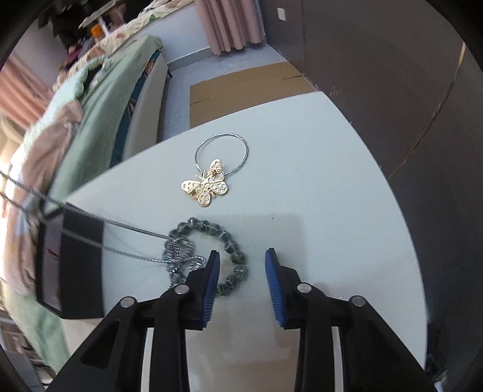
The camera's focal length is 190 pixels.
### depth check: the spot at (257, 300) vs the spot at (304, 187), which is farther
The spot at (304, 187)

### depth check: the spot at (226, 69) vs the spot at (237, 194), which is farther
The spot at (226, 69)

### depth check: the spot at (289, 63) vs the gold butterfly pendant @ (207, 187), which is farther
The spot at (289, 63)

